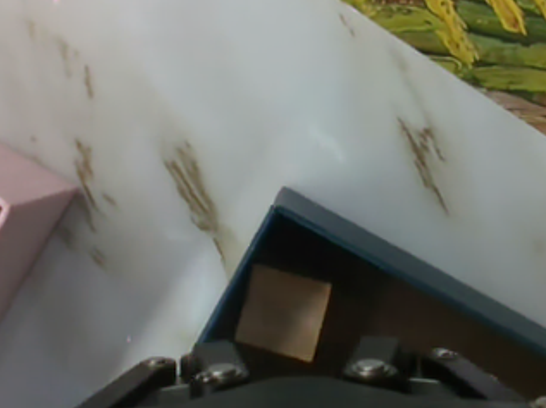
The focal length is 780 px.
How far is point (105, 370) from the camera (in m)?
0.32
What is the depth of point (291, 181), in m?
0.32
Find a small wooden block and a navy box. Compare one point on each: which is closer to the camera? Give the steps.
Small wooden block: at (283, 312), depth ~ 29.1 cm
Navy box: at (395, 298), depth ~ 32.1 cm
Depths: 29.1 < 32.1
Closer: small wooden block
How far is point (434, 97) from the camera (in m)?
0.32
